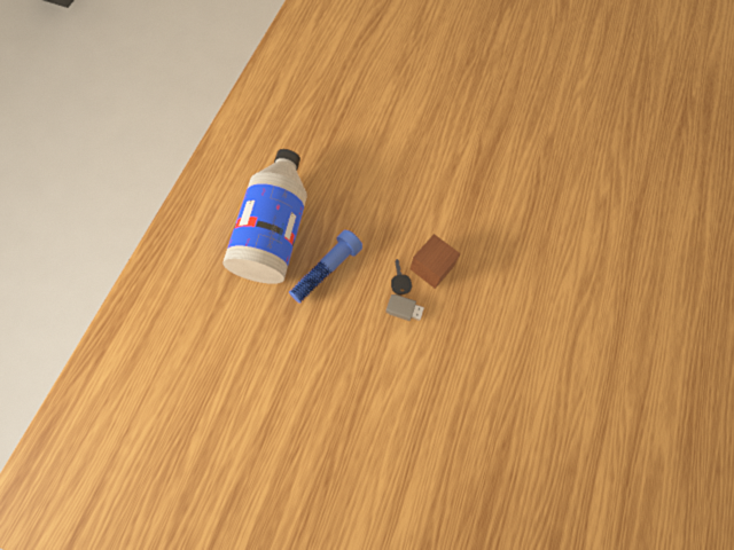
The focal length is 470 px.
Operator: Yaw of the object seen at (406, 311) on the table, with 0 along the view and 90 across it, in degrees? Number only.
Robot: 73
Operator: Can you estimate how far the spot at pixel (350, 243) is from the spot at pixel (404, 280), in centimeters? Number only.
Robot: 7.7
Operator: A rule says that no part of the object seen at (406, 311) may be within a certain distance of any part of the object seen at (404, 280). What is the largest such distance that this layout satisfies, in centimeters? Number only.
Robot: 0.4
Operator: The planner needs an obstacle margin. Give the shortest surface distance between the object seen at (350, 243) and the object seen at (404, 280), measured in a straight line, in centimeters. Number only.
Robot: 4.2
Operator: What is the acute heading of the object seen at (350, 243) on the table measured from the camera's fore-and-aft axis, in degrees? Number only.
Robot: 41
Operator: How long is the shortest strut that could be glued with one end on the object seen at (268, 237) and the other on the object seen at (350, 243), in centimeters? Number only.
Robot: 1.3
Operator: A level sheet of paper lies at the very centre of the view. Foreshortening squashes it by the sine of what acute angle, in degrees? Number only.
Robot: 69
